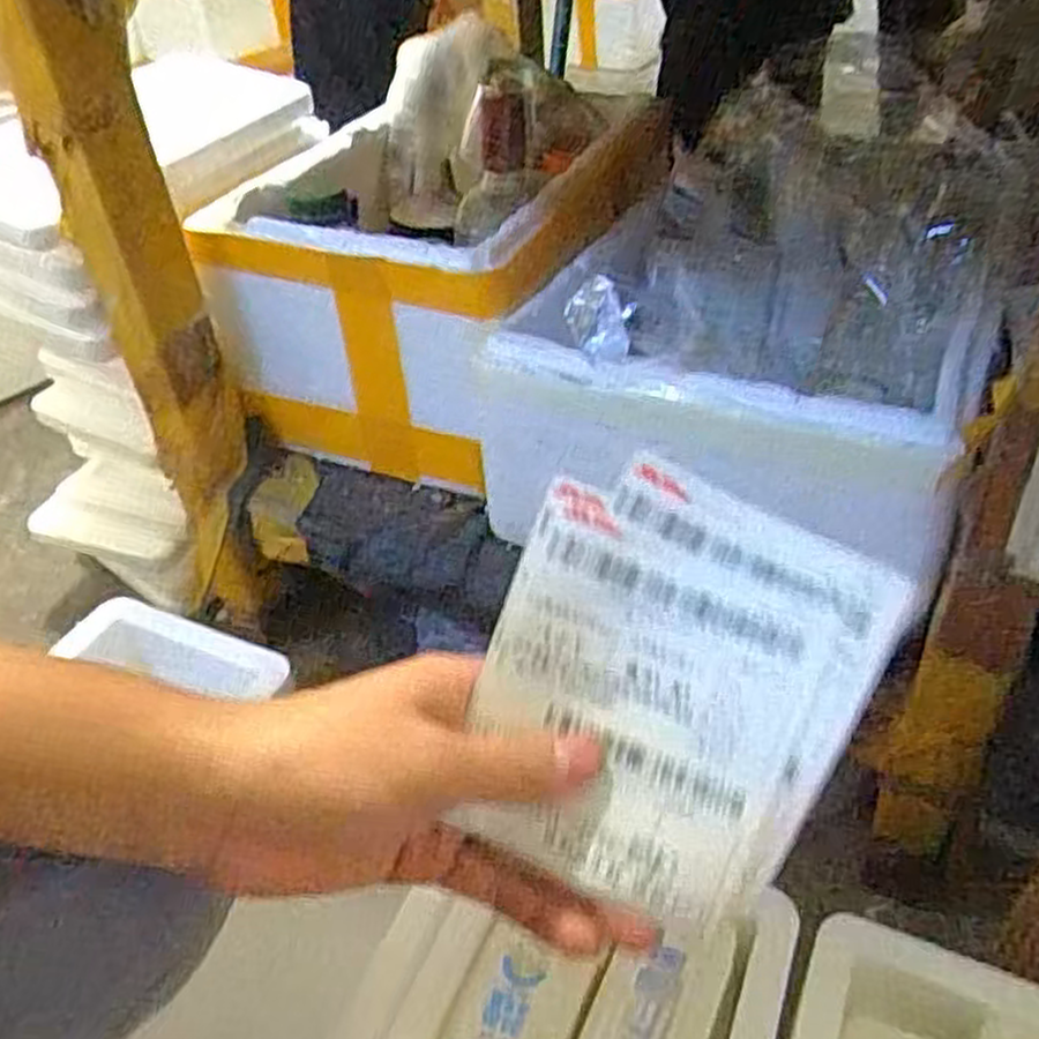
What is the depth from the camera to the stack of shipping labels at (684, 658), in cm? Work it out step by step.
Edges: (755, 506), (572, 886)
True span across the line of sight ≈ 13.6 cm
Span in the image = √((755 − 572)² + (886 − 506)²) = 422 px
Focal length ≈ 920 px
Distance = focal length × true span / span in the image = 920 × 13.6 / 422 = 29.6 cm
